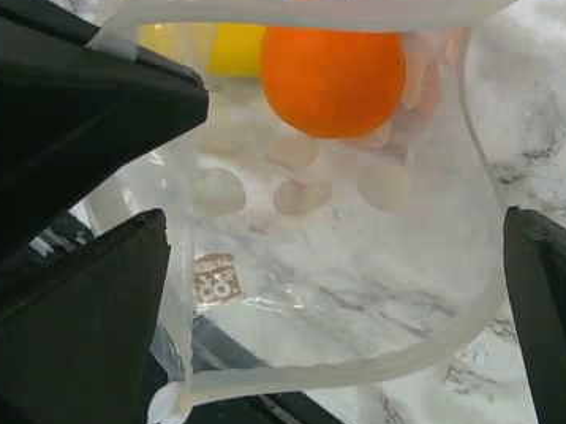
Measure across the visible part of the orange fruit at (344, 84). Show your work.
Real size ≈ 6.8 cm
Endpoints: (261, 80), (401, 88)
Size in the image = √((401 - 261)² + (88 - 80)²) = 140 px
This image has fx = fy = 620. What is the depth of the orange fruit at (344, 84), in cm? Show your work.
Depth = focal length · real size / size in the image = 620 · 6.8 / 140 = 30.1 cm
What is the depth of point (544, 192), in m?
0.331
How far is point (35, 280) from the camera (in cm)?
10.1
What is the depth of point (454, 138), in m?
0.348
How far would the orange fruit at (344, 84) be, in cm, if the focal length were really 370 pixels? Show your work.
Depth = focal length · real size / size in the image = 370 · 6.8 / 140 = 18.0 cm
